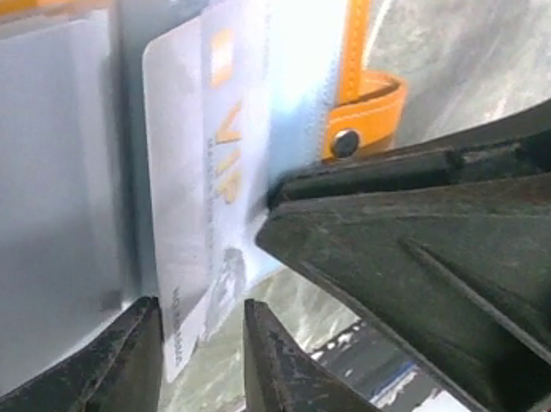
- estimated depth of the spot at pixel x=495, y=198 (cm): 14.1
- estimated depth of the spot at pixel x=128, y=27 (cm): 12.1
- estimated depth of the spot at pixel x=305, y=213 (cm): 15.4
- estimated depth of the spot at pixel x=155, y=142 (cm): 13.0
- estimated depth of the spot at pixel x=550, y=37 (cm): 30.9
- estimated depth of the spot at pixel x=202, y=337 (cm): 17.0
